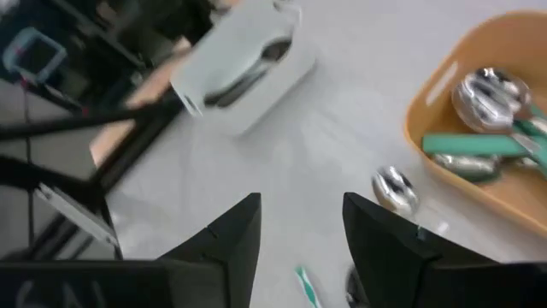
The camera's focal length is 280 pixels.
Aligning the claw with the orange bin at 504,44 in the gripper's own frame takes 19.0 centimetres to the right and 6.2 centimetres up.
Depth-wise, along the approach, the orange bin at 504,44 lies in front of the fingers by 16.3 centimetres.
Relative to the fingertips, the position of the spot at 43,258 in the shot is lower.
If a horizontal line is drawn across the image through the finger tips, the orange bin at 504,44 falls above it.
